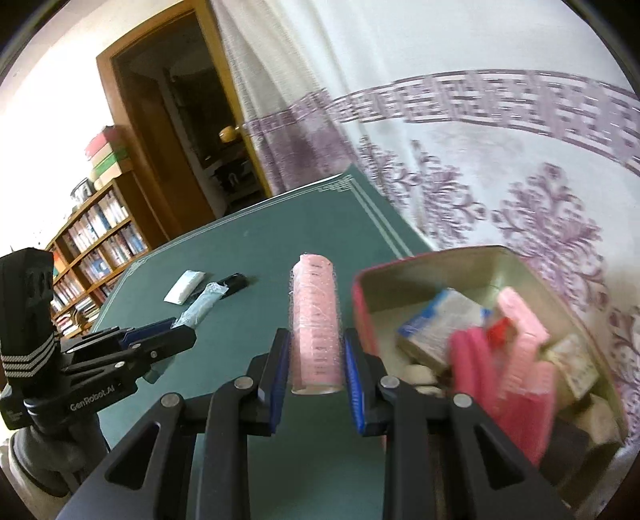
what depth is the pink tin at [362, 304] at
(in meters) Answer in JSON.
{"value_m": 0.173}

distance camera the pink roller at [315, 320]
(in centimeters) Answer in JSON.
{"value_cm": 11.1}

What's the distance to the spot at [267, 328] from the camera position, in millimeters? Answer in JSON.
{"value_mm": 290}

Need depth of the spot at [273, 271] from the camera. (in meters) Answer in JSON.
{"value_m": 0.381}

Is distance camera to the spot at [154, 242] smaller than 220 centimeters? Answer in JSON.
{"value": true}

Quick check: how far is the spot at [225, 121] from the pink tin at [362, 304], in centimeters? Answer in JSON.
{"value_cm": 373.6}

